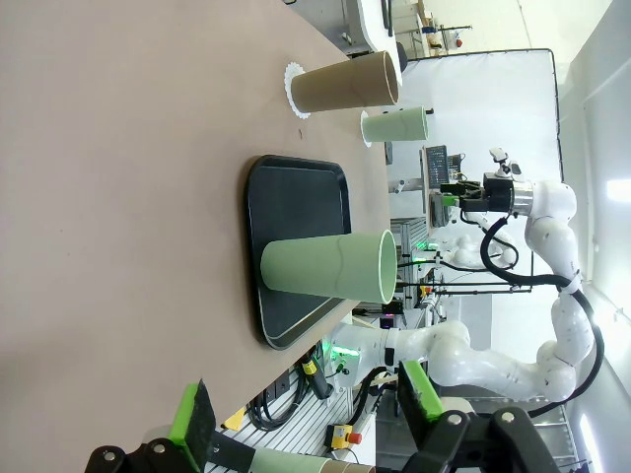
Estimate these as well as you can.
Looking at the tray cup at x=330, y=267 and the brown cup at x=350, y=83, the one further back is the brown cup.
